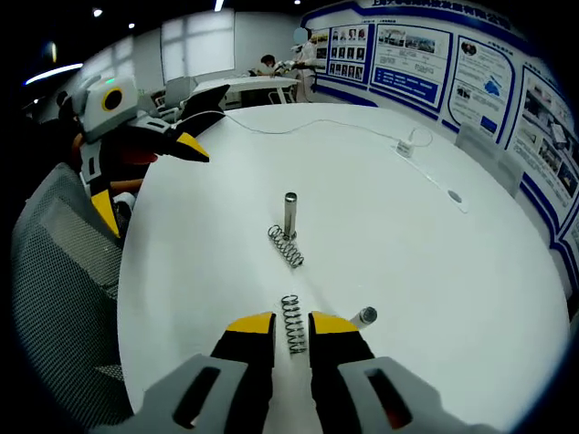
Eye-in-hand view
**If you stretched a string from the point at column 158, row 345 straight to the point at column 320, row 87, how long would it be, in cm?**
roughly 427.9 cm

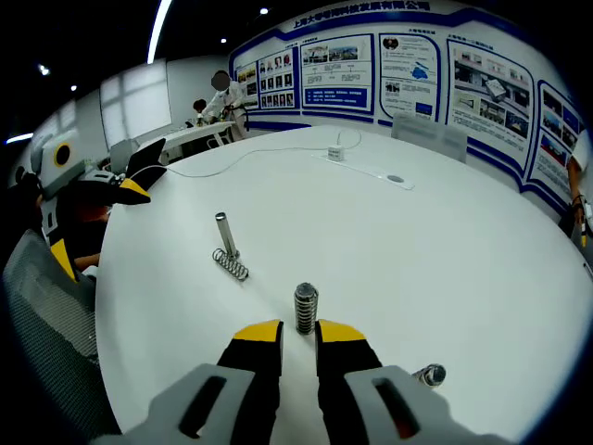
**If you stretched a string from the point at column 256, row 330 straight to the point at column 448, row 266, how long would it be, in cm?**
roughly 23.2 cm

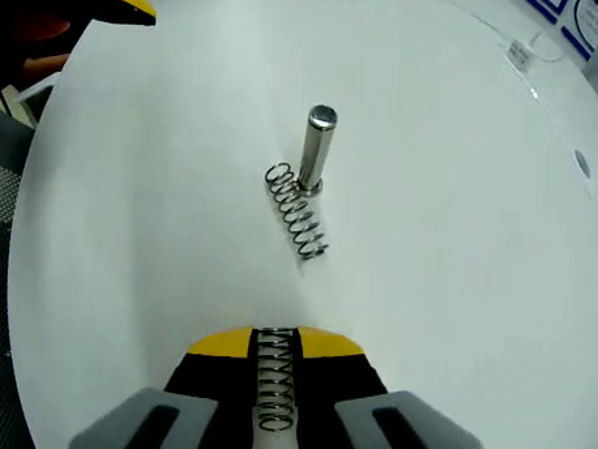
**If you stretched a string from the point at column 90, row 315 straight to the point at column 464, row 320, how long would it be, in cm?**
roughly 21.2 cm

